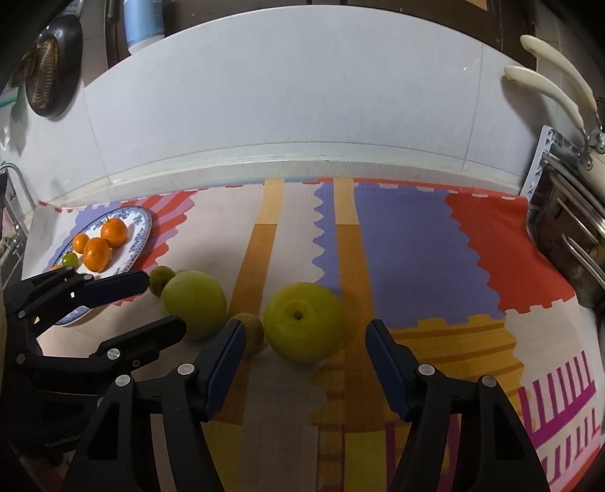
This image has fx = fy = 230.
Grasp planning: width of the yellow-green fruit at (303, 320)? (in mm) Reply in plain English. Something like 46 mm.
Give an estimate of the distance between the small green fruit at (160, 275) and the brownish-yellow round fruit at (255, 332). (in mm) Reply in plain English. 102 mm
Give me the depth of the yellow-green fruit at (303, 320). (in mm) Reply in plain English. 122 mm or so.
